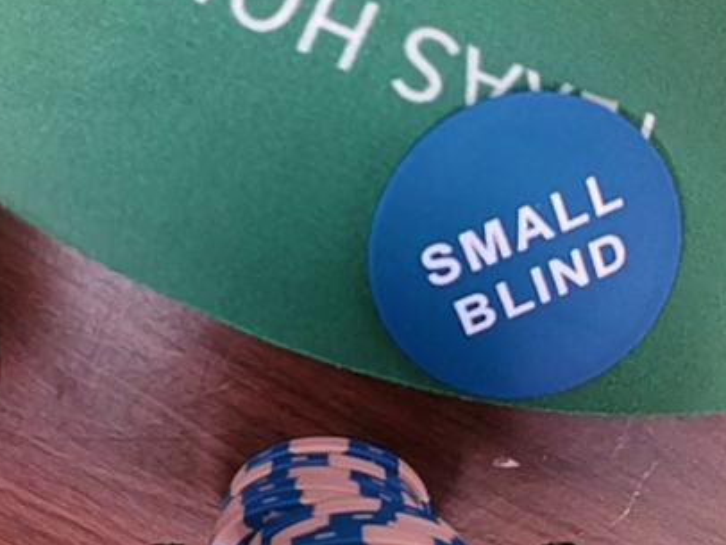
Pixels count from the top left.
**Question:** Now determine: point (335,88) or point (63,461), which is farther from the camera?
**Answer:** Point (63,461)

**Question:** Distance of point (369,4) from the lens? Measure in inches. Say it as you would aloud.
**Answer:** Three inches

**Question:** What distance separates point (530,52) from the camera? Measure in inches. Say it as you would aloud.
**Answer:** Three inches

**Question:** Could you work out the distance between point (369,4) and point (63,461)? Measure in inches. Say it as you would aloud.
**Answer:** Four inches

